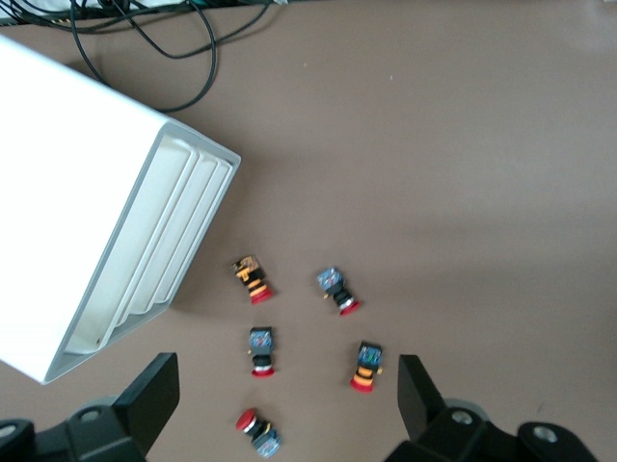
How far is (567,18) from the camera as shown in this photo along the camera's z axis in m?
0.575

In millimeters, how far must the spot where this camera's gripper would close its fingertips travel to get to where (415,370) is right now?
59

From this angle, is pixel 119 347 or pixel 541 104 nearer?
pixel 541 104

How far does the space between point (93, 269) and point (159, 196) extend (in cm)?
9.5

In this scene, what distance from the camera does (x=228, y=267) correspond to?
0.628 metres

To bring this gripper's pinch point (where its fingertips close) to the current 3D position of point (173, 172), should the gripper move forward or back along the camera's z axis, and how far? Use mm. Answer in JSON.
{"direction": "forward", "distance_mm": 231}

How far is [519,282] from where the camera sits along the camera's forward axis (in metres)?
0.607

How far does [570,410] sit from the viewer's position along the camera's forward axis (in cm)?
61.6

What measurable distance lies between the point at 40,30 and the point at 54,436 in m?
0.749

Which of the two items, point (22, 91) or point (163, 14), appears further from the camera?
point (163, 14)

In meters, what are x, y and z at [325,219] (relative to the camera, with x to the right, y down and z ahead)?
(0.023, -0.025, 0.614)

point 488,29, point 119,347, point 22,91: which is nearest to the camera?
point 22,91

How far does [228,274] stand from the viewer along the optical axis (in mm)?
629

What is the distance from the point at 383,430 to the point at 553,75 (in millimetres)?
642

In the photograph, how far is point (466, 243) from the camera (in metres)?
0.606

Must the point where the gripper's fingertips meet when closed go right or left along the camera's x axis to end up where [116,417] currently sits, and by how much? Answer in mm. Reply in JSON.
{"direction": "left", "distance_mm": 47}

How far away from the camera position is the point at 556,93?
584 mm

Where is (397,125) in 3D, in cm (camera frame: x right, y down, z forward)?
(13.8, -17.6, 59.9)

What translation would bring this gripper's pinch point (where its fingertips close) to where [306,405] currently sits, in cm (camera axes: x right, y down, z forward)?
(0.1, 23.0, 47.3)

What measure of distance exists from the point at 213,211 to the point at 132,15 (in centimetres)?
34.3

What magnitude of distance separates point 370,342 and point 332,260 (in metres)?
0.152

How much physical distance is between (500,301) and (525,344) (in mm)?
83

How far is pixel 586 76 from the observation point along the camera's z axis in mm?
580

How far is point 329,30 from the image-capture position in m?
0.594

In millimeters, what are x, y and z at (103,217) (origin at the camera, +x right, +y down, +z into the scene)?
(-187, -16, 334)

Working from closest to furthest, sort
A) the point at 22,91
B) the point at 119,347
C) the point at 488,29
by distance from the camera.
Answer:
1. the point at 22,91
2. the point at 488,29
3. the point at 119,347
